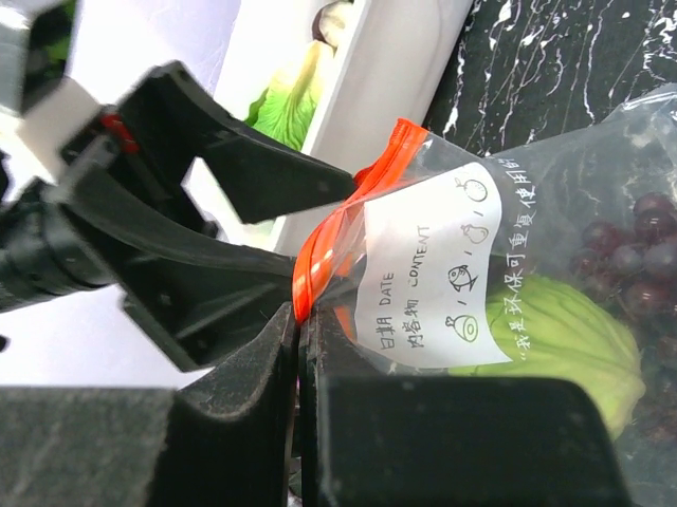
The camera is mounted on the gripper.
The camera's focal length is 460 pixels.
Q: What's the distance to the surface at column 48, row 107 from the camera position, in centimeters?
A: 18cm
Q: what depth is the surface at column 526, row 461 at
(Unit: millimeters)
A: 30mm
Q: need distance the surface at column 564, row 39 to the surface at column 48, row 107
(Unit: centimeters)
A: 39cm
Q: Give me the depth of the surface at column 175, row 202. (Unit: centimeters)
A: 23cm
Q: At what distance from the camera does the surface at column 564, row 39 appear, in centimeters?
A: 39cm
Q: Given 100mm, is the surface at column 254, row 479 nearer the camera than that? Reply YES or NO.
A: YES
